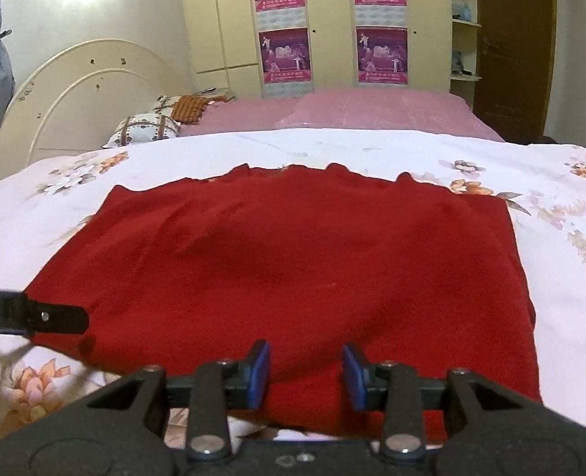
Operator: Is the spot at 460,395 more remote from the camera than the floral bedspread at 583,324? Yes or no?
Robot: no
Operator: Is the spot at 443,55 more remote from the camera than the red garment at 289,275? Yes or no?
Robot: yes
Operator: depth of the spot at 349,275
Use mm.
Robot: around 194 mm
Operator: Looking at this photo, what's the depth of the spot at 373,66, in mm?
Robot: around 2251 mm
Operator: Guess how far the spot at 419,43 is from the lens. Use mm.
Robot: around 2065 mm
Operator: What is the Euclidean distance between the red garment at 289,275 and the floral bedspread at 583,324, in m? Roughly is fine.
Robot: around 0.23 m
